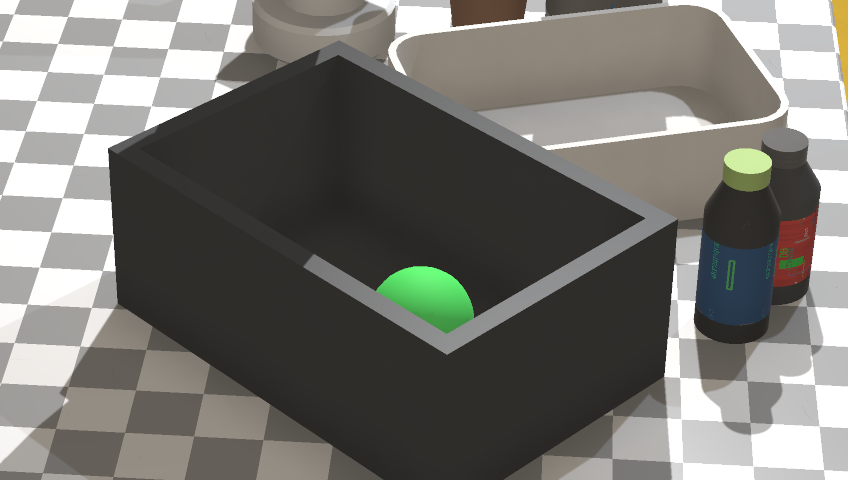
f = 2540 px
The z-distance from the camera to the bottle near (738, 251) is 1.60 m.
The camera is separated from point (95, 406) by 1.57 m.
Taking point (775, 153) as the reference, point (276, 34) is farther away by 0.29 m.
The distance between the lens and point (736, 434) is 1.56 m.
